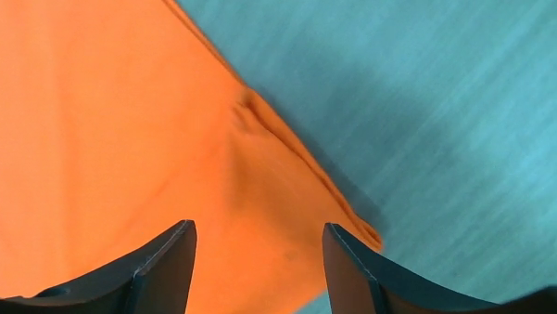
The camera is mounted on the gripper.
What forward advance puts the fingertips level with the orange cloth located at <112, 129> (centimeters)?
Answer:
11.7
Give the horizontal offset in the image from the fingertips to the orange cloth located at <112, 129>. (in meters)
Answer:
left: 0.107
